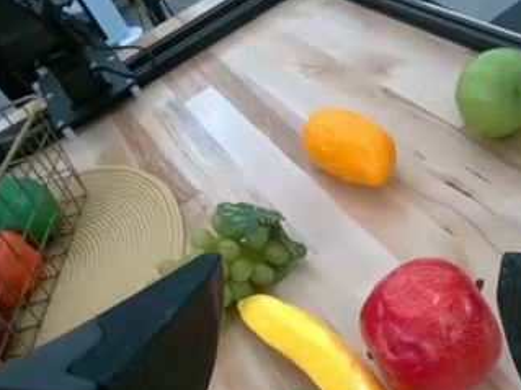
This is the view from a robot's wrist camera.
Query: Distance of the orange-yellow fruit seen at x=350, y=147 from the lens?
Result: Roughly 447 mm.
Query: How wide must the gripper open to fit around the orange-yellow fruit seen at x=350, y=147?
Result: Just about 56 mm.
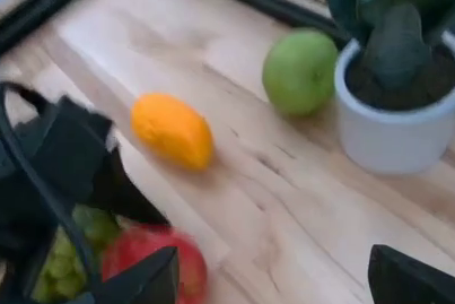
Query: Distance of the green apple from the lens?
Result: Roughly 315 mm.
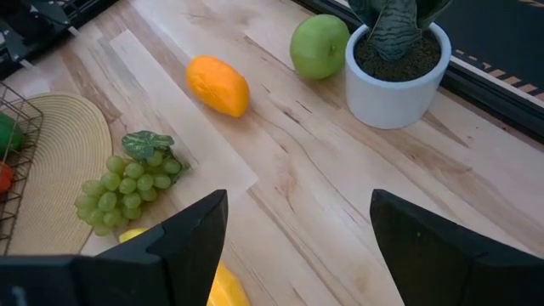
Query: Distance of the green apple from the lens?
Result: Roughly 308 mm.
